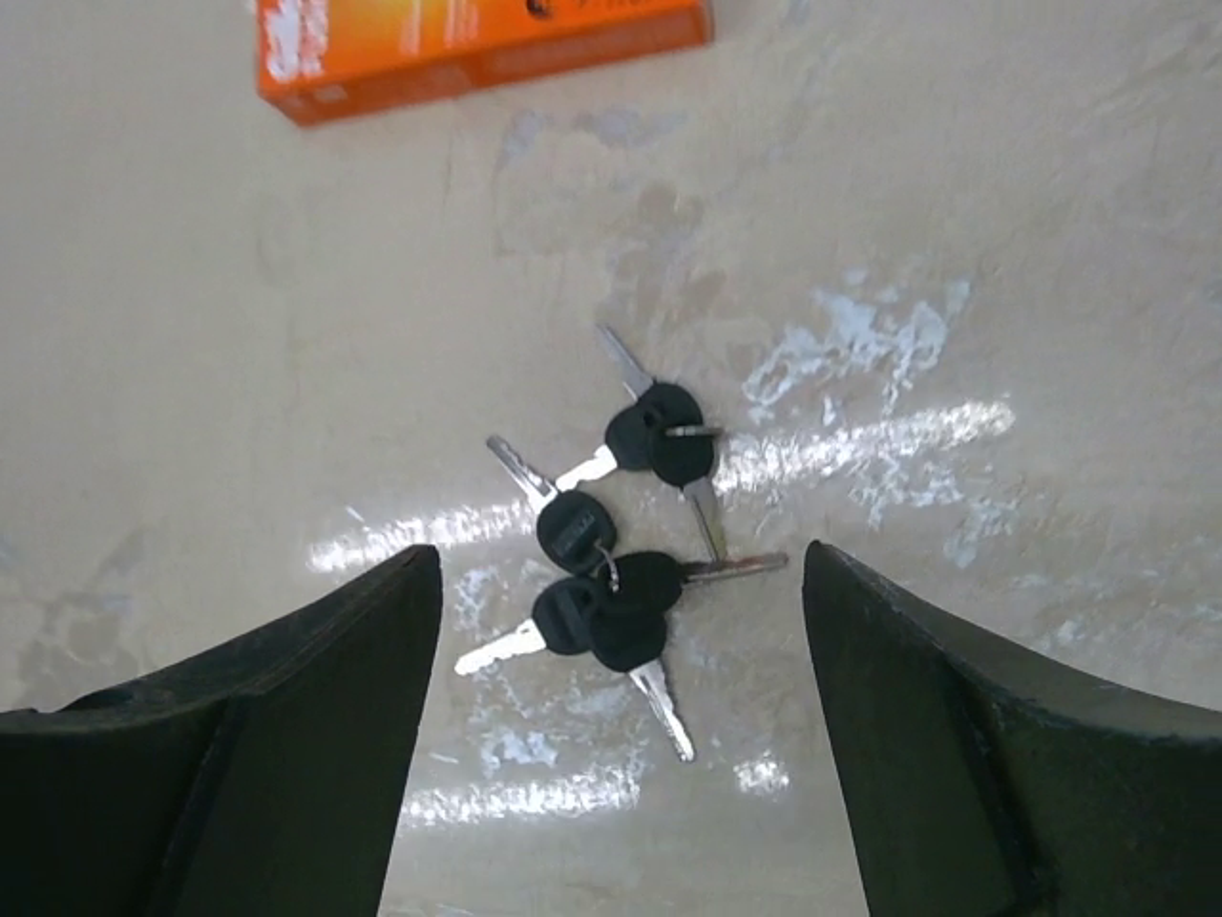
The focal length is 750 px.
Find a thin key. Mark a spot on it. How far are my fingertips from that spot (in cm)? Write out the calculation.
Where the fingertips would meet: at (619, 560), depth ≈ 14.9 cm
Thin key: at (652, 677), depth ≈ 25.8 cm
Forward = object depth − fingertip depth = 25.8 − 14.9 = 10.9 cm
Right of the fingertips ≈ 1.0 cm
Down from the fingertips ≈ 5.3 cm
Distance = √(forward² + right² + down²) = √(10.9² + 1.0² + 5.3²) = 12.2 cm
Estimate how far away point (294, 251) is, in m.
0.31
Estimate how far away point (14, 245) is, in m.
0.35
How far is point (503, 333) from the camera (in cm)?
28.3
